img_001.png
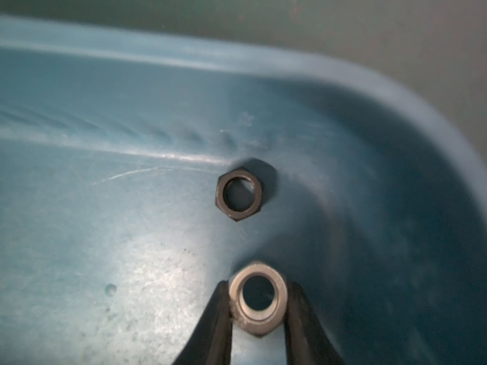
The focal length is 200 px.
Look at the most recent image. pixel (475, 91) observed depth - 103 mm
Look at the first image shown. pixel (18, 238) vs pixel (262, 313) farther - Pixel (18, 238)
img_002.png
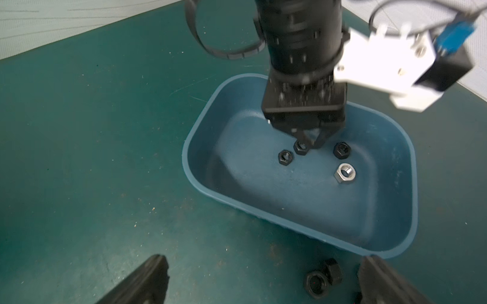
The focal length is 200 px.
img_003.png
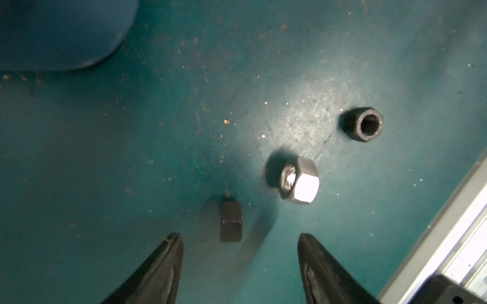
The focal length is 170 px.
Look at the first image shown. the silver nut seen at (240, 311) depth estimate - 75 mm
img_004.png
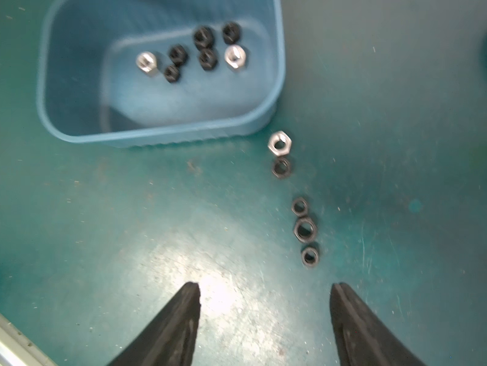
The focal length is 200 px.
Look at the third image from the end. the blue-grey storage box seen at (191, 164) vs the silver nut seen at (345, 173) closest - The blue-grey storage box
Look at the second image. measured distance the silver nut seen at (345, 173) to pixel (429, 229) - 122 mm
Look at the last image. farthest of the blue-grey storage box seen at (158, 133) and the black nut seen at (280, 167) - The black nut
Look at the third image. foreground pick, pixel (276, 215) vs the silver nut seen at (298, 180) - The silver nut seen at (298, 180)
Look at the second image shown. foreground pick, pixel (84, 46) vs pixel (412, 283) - Pixel (412, 283)
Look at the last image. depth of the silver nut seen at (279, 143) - 241 mm
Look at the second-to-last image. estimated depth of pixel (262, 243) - 118 mm
